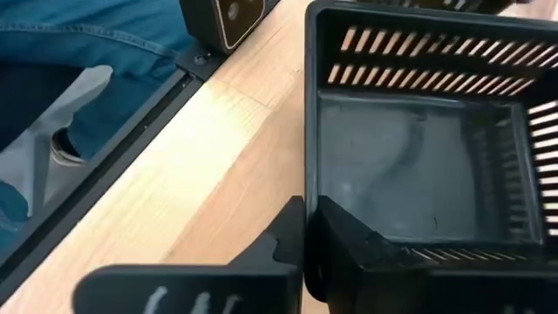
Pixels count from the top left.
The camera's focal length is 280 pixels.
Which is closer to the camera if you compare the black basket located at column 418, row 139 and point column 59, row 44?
black basket located at column 418, row 139
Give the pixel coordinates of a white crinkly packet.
Not in view.
